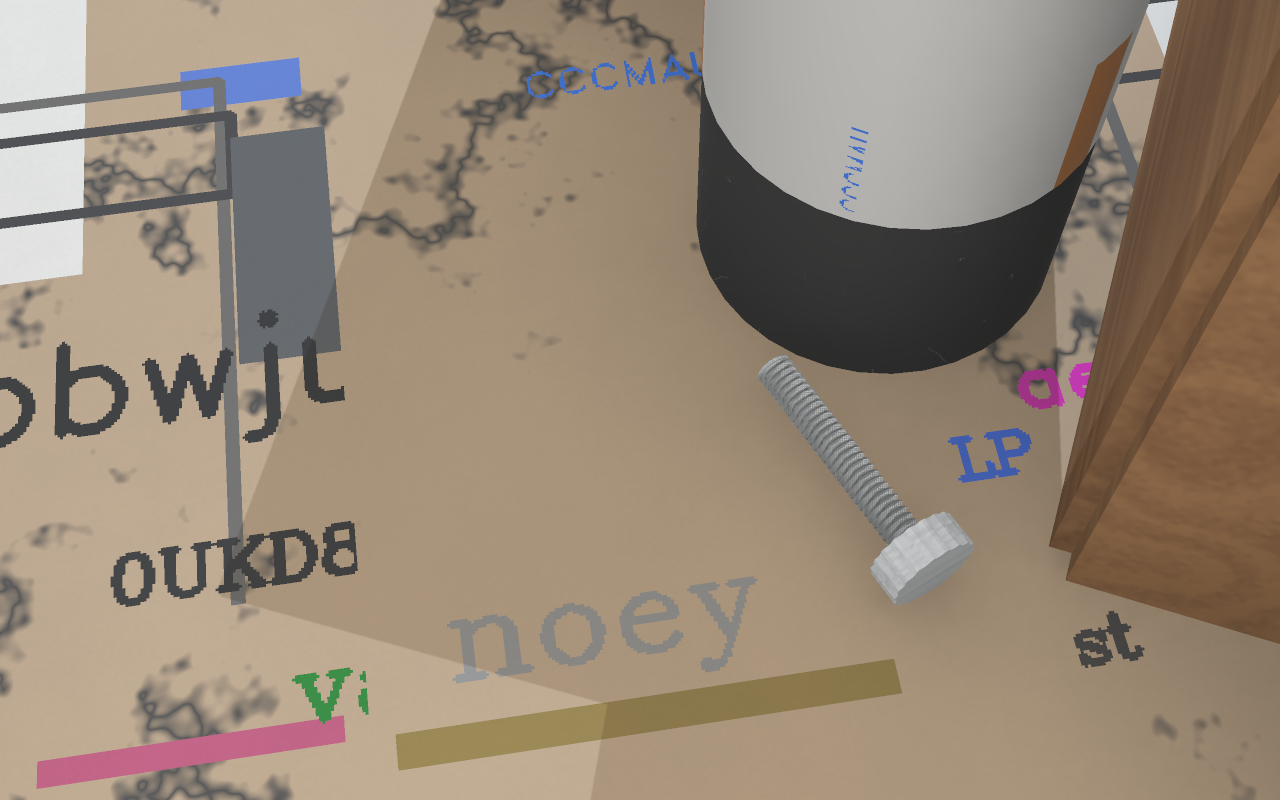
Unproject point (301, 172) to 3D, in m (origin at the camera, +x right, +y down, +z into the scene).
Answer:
(-0.058, -0.039, 0.281)

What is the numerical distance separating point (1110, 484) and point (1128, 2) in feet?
0.21

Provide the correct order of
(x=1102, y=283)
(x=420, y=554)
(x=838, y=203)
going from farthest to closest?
(x=1102, y=283) > (x=420, y=554) > (x=838, y=203)

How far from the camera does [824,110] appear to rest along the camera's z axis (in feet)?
0.69

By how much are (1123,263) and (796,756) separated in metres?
0.09

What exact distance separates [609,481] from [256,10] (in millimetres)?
117

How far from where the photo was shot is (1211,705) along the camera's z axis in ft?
0.77

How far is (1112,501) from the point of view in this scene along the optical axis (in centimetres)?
21.9

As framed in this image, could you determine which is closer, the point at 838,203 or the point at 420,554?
the point at 838,203

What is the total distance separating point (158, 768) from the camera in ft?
0.76

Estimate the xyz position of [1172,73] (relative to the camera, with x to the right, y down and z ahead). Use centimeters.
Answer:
(8.8, -5.4, 26.8)

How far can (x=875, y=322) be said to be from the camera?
0.812ft

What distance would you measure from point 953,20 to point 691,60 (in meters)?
0.11

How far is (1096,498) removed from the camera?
0.752 feet

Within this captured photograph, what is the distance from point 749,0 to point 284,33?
0.12 m

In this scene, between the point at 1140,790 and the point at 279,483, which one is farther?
the point at 279,483

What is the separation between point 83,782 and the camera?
0.23m

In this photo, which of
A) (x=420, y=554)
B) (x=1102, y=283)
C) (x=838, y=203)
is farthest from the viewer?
(x=1102, y=283)

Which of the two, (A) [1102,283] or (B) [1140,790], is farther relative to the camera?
(A) [1102,283]

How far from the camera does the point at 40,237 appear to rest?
0.903 ft

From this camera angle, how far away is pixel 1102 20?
197 mm

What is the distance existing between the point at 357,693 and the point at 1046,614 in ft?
0.33

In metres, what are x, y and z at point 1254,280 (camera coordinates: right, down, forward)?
(0.065, -0.013, 0.171)
